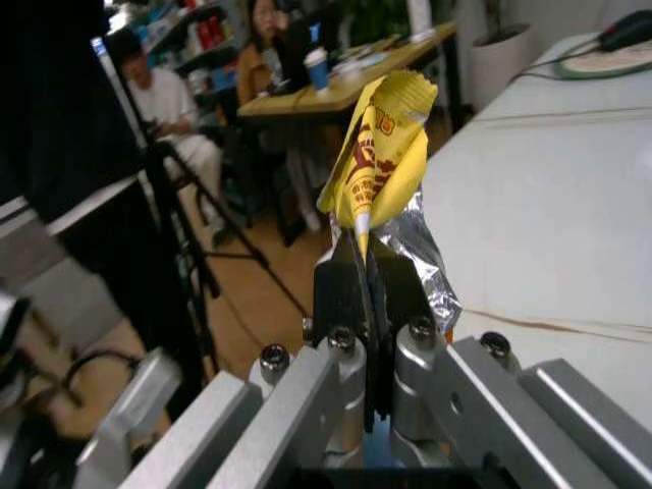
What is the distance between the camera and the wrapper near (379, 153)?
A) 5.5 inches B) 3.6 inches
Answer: A)
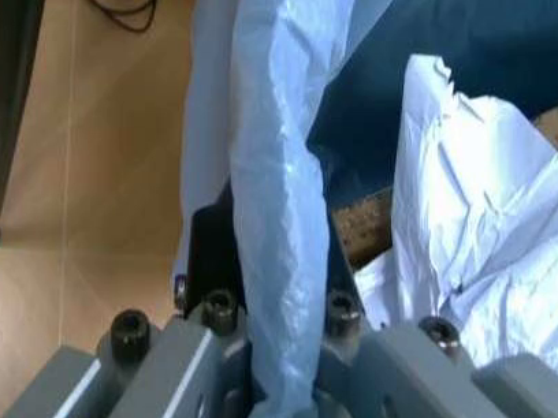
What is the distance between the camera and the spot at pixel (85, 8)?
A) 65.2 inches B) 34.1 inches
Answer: B)
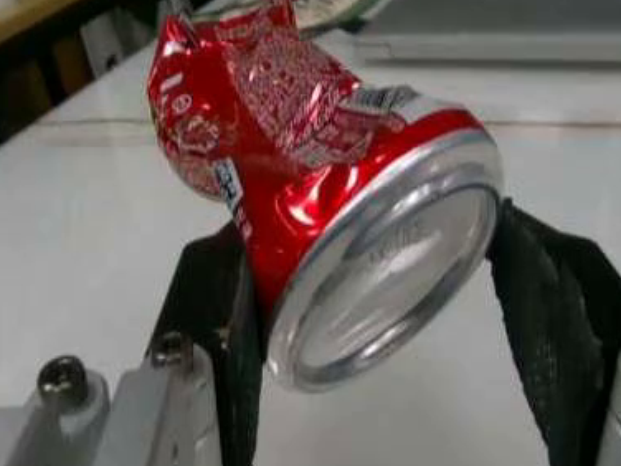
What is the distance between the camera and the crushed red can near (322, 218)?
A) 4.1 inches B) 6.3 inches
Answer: A)
